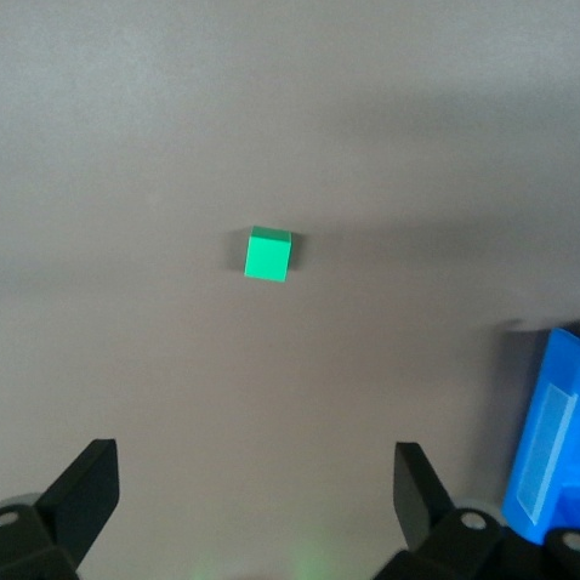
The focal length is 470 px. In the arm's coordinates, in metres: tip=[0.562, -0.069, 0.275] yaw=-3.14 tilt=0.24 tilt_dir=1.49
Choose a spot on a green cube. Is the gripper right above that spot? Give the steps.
Green cube: pixel (267, 245)
Where the gripper would land: (279, 274)
Offset right in the image ~ -0.010 m
Offset up in the image ~ 0.024 m
Image right, in the arm's axes = (cos(yaw), sin(yaw)) = (cos(-3.14), sin(-3.14)) = (-1.000, -0.002)
Image up, in the arm's axes = (-sin(yaw), cos(yaw)) = (0.002, -1.000)
Move = offset right * image right + offset up * image up = -0.010 * (-1.000, -0.002) + 0.024 * (0.002, -1.000) = (0.010, -0.024) m
Goal = tip + move = (0.562, -0.069) + (0.010, -0.024) = (0.572, -0.093) m
Length of the move = sqrt(0.010**2 + (-0.024)**2) = 0.026 m
Lined up (within 0.02 m)? 0.026 >= 0.02, so no
